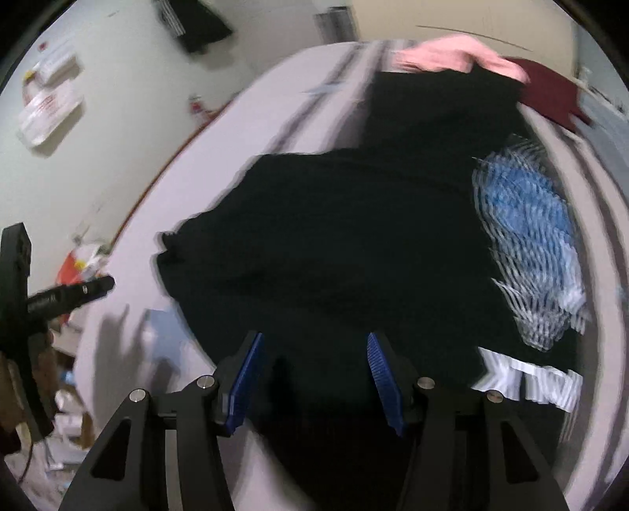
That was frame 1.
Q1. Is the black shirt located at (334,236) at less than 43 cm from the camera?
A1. Yes

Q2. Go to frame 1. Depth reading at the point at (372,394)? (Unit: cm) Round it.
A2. 16 cm

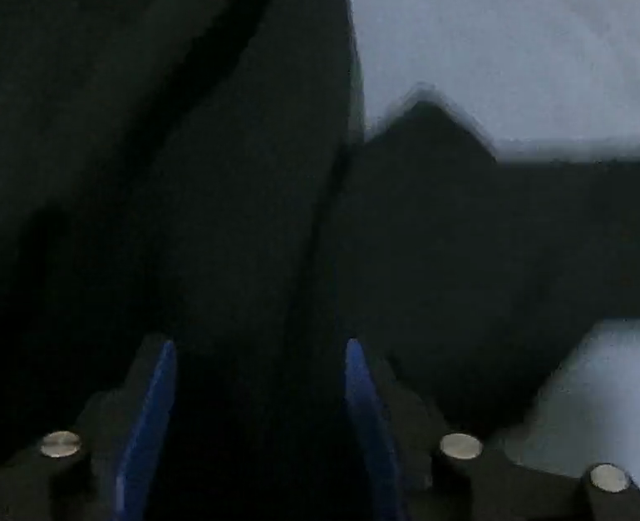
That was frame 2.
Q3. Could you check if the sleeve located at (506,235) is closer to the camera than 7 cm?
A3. No

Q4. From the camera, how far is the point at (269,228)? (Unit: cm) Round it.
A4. 18 cm

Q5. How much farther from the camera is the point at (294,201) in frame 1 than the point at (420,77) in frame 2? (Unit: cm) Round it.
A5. 6 cm

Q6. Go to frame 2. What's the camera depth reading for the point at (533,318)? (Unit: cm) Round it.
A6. 17 cm

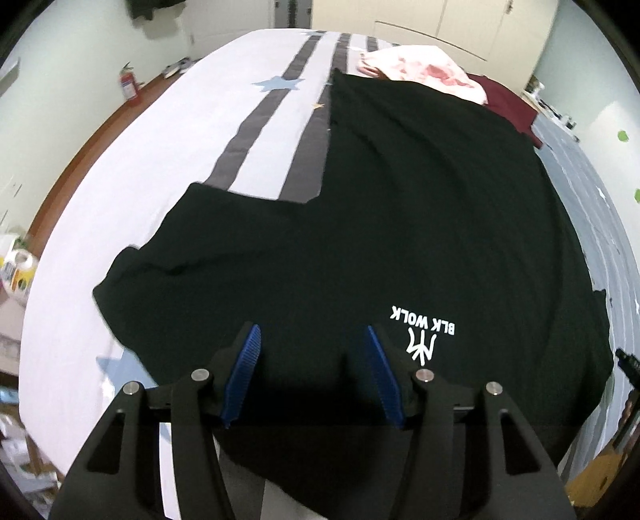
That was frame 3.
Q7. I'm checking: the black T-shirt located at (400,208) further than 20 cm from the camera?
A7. Yes

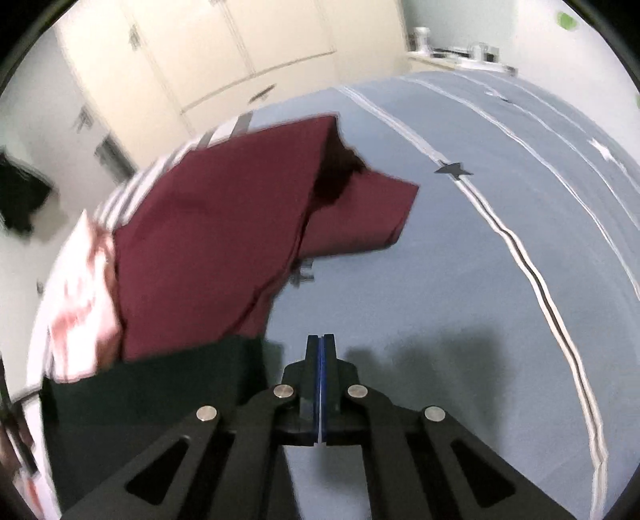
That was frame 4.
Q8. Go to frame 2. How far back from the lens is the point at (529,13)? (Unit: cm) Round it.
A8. 22 cm

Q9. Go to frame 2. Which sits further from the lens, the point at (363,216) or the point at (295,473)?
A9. The point at (363,216)

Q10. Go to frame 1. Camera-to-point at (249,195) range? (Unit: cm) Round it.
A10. 30 cm

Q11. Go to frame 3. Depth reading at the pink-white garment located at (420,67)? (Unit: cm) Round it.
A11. 39 cm

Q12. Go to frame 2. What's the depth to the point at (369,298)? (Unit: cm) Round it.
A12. 17 cm

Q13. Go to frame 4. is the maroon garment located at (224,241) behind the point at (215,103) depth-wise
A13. No

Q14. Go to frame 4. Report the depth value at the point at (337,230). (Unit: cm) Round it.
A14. 21 cm

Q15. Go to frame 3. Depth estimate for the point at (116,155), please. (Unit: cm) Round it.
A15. 29 cm

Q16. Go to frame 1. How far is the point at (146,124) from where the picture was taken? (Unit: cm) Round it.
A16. 115 cm

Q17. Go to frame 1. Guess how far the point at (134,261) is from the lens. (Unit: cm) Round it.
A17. 34 cm

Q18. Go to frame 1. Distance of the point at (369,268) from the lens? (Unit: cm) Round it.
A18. 20 cm

